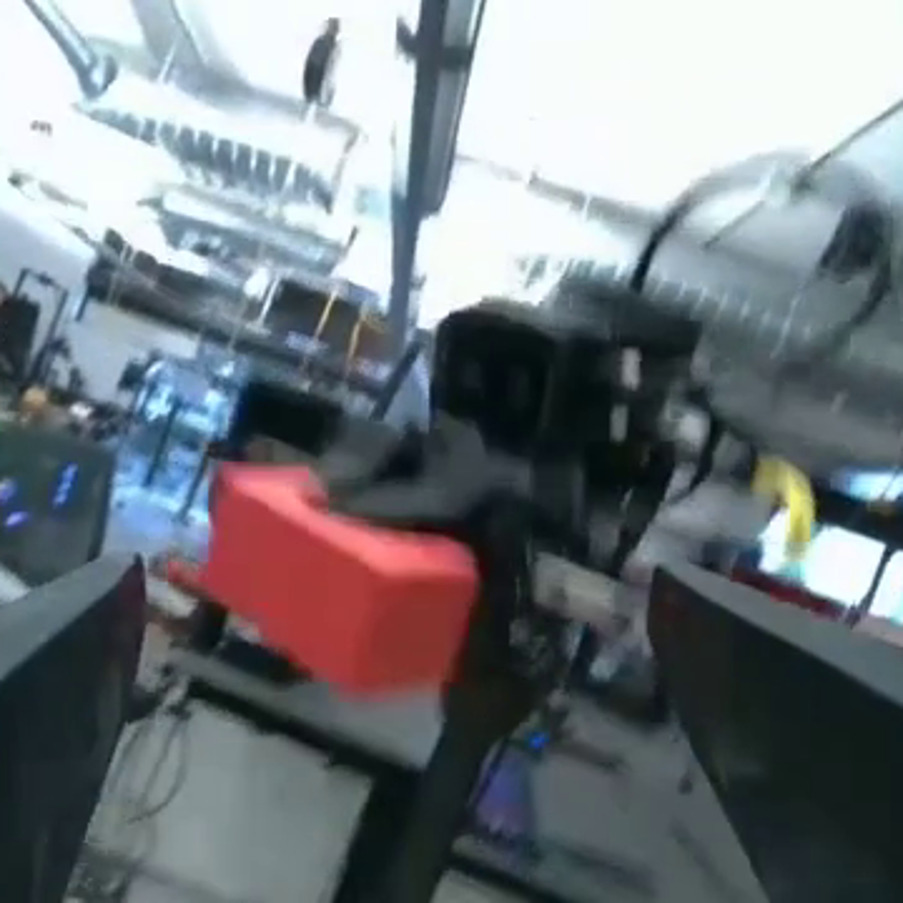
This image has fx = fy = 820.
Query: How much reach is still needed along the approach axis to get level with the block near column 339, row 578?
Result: 2 in
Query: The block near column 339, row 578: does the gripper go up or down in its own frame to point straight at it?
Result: down
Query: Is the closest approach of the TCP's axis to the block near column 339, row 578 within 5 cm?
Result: yes
